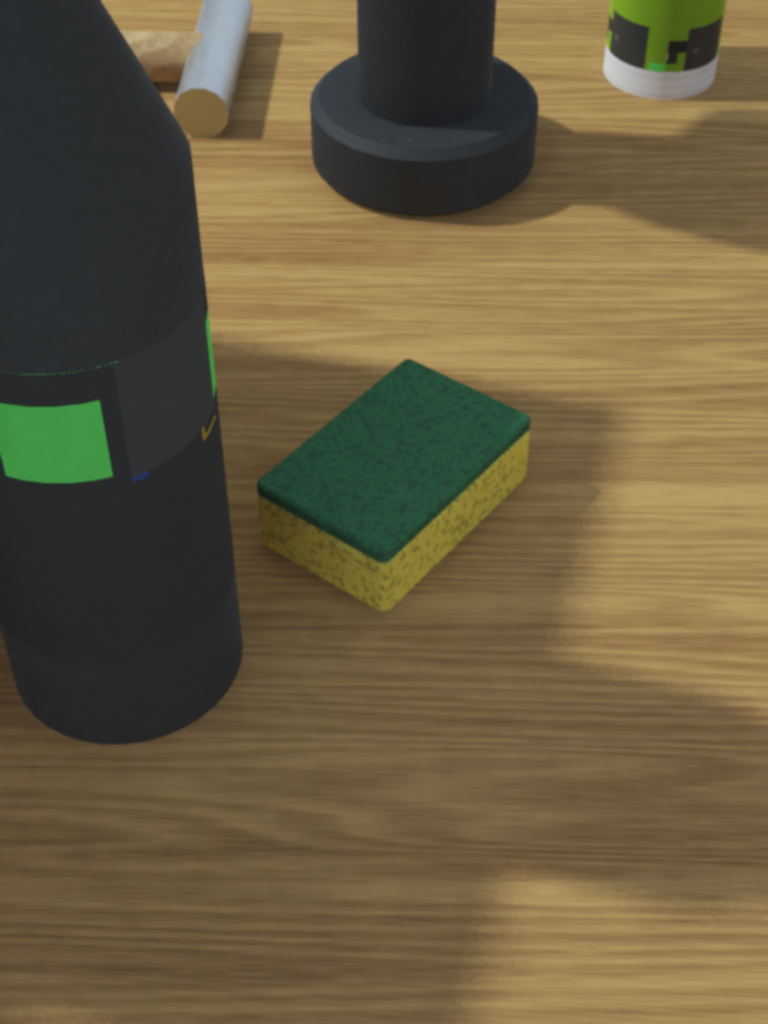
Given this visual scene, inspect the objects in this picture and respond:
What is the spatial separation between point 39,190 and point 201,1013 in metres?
0.223

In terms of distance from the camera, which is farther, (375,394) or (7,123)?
(375,394)

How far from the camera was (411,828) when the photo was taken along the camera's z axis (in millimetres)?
454

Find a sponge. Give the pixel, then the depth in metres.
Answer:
[393, 482], 0.517 metres

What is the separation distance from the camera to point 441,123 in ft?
2.223

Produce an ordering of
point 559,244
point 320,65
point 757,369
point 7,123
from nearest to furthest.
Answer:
point 7,123 < point 757,369 < point 559,244 < point 320,65

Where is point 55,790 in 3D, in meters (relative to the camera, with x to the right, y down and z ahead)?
(-0.101, 0.086, 0.464)

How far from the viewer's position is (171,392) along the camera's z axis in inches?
15.51

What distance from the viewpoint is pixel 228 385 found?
60.3cm

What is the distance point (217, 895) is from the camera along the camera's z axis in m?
0.437

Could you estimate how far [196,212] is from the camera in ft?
1.260

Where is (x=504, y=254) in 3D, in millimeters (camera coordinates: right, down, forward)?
(53, -114, 667)

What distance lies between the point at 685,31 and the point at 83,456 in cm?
47.0

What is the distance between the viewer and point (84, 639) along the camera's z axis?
441 millimetres

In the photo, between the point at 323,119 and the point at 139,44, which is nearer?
the point at 323,119

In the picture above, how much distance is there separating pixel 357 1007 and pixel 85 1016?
74 mm

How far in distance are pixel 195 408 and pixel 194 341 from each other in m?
0.020

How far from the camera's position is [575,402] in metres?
0.595
